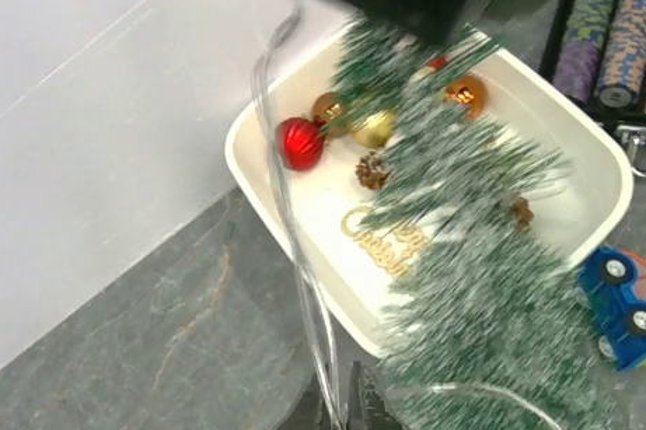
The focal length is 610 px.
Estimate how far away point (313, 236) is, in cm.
64.8
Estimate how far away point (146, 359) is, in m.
0.658
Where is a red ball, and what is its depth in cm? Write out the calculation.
Position in the image: (299, 135)
Edge pixels: (294, 118), (308, 167)
Size in the image = √((308 - 294)² + (167 - 118)²) = 51 px
Actual size ≈ 5.3 cm
Depth = focal length × actual size / size in the image = 610 × 5.3 / 51 = 63.4 cm
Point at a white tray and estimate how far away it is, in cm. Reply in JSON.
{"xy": [579, 215], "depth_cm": 56.1}
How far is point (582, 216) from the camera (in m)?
0.556
